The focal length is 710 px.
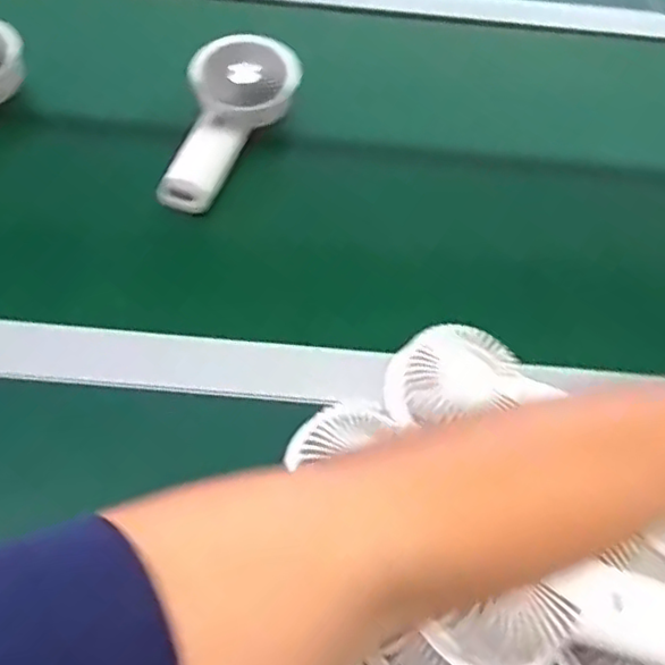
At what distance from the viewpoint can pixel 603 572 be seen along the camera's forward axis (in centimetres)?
39.9

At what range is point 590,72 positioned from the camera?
0.658m

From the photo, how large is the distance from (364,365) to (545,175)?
28.6 centimetres

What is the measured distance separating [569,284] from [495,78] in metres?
0.214

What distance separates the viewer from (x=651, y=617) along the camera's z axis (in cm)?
39.4

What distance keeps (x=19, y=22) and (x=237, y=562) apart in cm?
62.8

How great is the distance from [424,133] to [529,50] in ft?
0.416

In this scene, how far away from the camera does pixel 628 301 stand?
71.0 cm

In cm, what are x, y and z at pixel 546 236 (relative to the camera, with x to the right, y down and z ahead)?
(20.8, -9.7, 69.0)

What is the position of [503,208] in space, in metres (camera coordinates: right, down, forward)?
(0.166, -0.125, 0.685)

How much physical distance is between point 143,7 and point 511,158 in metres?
0.391

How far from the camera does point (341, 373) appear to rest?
1.697 ft

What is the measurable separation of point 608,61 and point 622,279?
211mm

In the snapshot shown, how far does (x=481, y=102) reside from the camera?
2.150 ft

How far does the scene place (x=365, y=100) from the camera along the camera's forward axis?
2.070ft

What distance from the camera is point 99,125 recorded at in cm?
67.3

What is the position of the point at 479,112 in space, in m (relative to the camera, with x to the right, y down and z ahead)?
(0.141, -0.213, 0.658)

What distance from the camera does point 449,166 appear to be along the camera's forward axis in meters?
0.674

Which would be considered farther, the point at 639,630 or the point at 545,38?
the point at 545,38
